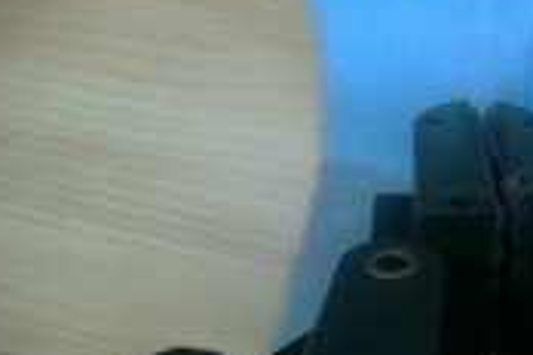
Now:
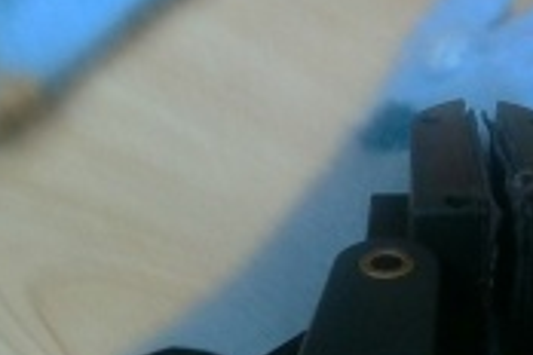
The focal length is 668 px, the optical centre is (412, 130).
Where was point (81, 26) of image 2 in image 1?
out of view
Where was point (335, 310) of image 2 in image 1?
on the gripper
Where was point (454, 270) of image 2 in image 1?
on the gripper
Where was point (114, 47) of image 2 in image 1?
out of view
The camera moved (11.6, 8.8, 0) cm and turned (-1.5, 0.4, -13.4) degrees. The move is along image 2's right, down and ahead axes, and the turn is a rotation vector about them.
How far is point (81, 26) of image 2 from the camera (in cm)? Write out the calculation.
Match in image 1: out of view, so can't triangulate
Depth ≈ 15.5 cm
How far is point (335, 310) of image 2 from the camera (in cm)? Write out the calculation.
Match in image 1: it moves with the camera, so can't triangulate
Depth ≈ 6.0 cm
